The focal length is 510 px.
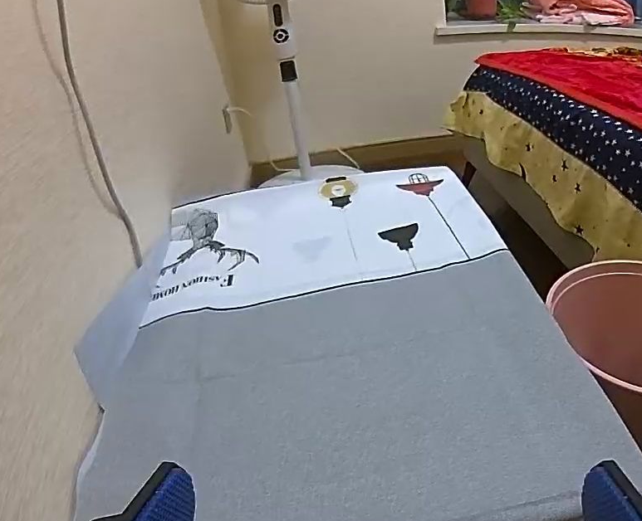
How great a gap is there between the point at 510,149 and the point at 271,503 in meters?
0.96

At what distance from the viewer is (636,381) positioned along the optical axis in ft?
1.97

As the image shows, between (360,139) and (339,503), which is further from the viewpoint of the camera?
(360,139)

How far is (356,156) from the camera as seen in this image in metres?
1.89

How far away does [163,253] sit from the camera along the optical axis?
0.76 metres

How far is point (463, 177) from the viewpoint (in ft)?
5.13

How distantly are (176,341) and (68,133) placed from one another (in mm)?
270

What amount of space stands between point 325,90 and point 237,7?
0.44 m

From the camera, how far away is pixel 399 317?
53.4 cm

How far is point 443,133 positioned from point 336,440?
1.69 metres

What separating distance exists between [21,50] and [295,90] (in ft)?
4.01

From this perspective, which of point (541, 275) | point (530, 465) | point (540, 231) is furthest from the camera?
point (541, 275)

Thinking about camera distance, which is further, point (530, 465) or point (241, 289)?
point (241, 289)

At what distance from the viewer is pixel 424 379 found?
17.53 inches

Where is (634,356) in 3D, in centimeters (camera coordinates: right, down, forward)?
(42.2, 12.2, 59.0)

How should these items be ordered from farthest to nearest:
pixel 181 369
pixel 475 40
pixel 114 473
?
pixel 475 40, pixel 181 369, pixel 114 473

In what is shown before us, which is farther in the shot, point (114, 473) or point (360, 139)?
point (360, 139)

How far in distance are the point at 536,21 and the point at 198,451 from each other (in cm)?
197.2

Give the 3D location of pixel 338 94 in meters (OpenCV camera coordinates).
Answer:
(0.051, -0.604, 1.791)

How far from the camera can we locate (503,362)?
442 millimetres

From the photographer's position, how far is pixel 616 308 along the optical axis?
578mm

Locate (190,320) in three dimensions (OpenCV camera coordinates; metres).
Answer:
(-0.158, 0.069, 0.600)

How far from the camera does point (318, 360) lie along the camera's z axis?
0.50 m
